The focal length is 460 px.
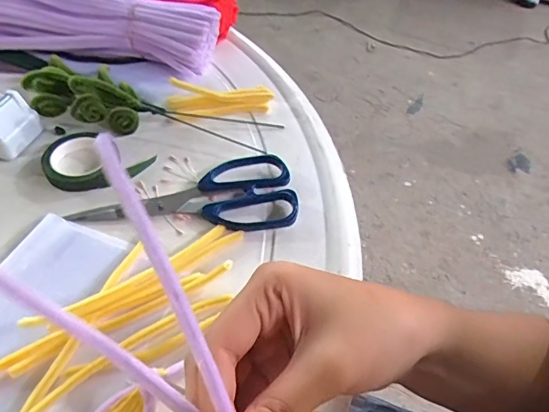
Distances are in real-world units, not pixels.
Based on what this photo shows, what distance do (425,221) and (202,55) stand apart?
3.440 feet

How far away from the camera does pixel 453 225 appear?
1344 millimetres

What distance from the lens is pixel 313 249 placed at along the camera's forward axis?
1.141ft

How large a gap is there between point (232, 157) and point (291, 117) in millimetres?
82

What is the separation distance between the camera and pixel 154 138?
0.415m

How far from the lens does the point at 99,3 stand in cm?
45.9

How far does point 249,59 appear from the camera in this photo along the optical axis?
51.2cm

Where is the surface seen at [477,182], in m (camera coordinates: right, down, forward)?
(0.644, -0.074, 1.463)

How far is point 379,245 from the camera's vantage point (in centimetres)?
127.9

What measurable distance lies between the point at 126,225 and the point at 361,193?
113.8 cm

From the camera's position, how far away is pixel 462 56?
1.906 meters

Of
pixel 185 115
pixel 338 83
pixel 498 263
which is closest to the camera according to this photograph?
pixel 185 115

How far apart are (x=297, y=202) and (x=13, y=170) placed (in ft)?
0.775

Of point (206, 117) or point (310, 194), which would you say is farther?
point (206, 117)

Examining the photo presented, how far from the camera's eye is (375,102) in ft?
5.691

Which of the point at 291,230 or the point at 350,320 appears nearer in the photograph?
the point at 350,320

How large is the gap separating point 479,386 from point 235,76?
365 millimetres

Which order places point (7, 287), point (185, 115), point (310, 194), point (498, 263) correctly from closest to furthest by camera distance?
point (7, 287) → point (310, 194) → point (185, 115) → point (498, 263)

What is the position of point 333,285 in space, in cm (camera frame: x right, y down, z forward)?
(2.8, 3.8, 21.8)

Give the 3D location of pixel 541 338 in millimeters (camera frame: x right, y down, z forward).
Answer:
(188, 93, 324)

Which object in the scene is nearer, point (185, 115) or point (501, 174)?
point (185, 115)

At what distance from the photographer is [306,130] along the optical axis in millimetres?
435

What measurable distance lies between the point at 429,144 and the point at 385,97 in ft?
0.930
